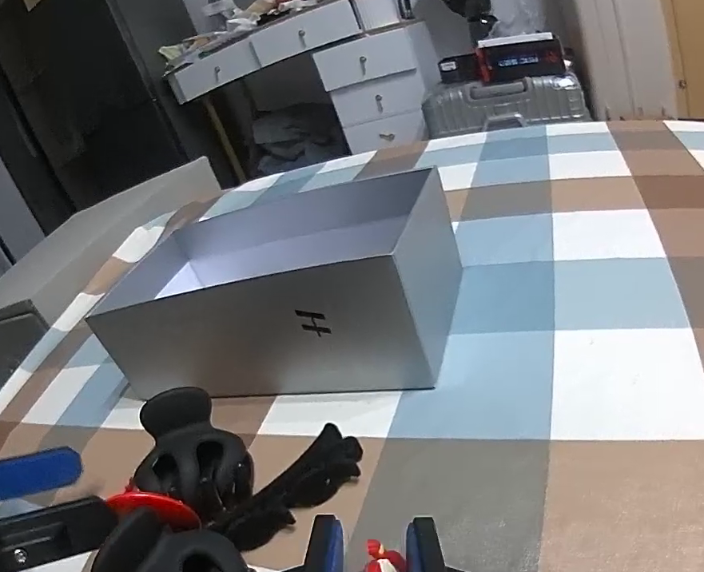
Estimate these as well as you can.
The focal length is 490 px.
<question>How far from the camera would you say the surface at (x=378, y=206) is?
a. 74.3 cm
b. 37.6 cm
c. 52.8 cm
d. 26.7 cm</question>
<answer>d</answer>
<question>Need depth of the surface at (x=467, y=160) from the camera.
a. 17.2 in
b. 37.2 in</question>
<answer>a</answer>
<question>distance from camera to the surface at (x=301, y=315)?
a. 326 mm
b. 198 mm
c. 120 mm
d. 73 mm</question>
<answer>b</answer>
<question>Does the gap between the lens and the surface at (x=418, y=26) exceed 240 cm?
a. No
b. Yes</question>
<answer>a</answer>
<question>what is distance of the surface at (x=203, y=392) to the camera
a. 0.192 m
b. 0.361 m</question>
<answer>a</answer>
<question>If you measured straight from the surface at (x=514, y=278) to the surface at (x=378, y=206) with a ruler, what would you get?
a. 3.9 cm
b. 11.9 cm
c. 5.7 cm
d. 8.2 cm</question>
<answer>d</answer>
